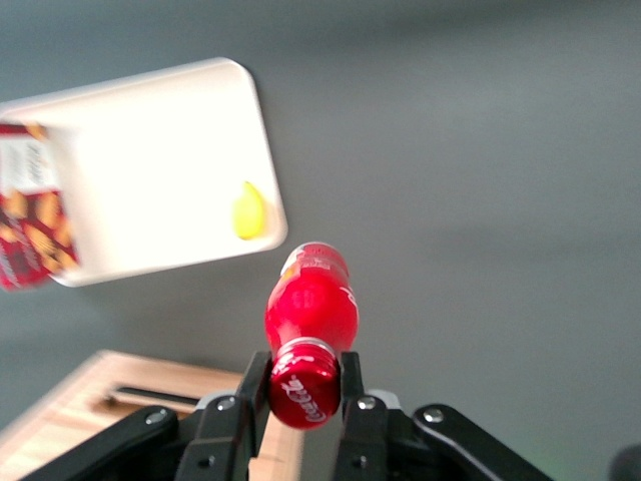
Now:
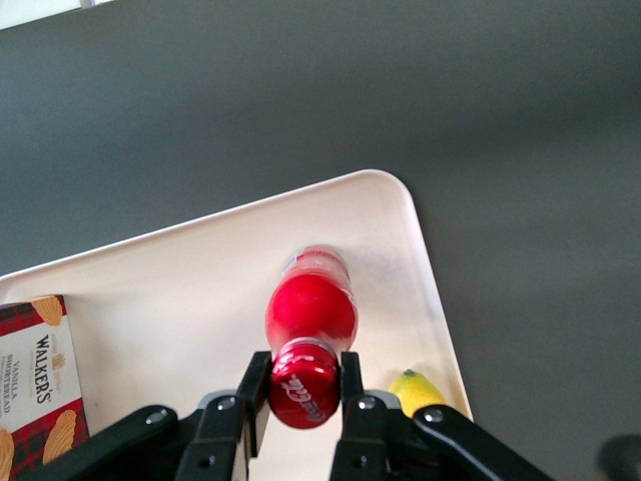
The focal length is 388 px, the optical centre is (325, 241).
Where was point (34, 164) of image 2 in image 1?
[19, 38]
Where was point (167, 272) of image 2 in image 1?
[109, 116]
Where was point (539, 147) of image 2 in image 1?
[332, 57]
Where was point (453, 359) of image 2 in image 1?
[274, 180]
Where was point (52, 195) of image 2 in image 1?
[33, 60]
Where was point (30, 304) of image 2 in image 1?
[26, 127]
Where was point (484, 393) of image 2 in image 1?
[291, 201]
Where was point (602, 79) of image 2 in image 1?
[373, 17]
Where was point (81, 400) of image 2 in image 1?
[61, 190]
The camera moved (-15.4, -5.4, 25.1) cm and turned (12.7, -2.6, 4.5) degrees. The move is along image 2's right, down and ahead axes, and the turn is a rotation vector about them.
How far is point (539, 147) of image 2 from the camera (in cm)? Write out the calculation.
Match in image 1: (332, 57)
Lens distortion: small
With the camera's turn undone = (332, 57) rotated by (-12.7, 2.6, -4.5) degrees = (338, 153)
Disparity in x = 338 − 539 = -201 px
Pixels from centre = 338 − 325 = 13 px
Depth = (focal length × move right − pixels from centre × move ahead) ÷ disparity = (388 × (-15.4) − 13 × 25.1) ÷ (-201) = (-5975.2 − 326.3) ÷ (-201) = -6301.5 ÷ (-201) = 31.4 cm
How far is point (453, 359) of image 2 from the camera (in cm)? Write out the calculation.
Match in image 1: (274, 180)
Lens distortion: small
With the camera's turn undone = (274, 180) rotated by (-12.7, 2.6, -4.5) degrees = (291, 270)
Disparity in x = 291 − 453 = -162 px
Pixels from centre = 291 − 325 = -34 px
Depth = (focal length × move right − pixels from centre × move ahead) ÷ disparity = (388 × (-15.4) − (-34) × 25.1) ÷ (-162) = (-5975.2 − (-853.4)) ÷ (-162) = -5121.8 ÷ (-162) = 31.6 cm
